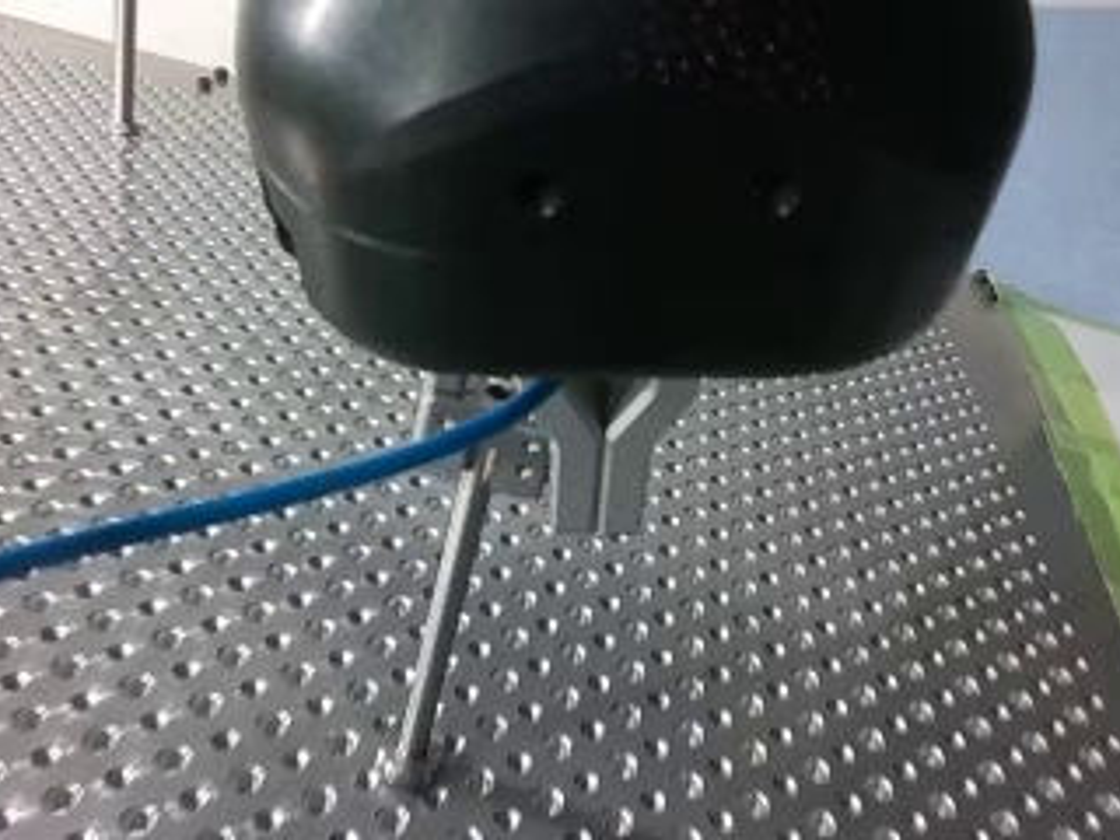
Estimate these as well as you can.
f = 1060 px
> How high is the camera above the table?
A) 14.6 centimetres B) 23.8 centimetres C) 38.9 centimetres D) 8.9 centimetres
B
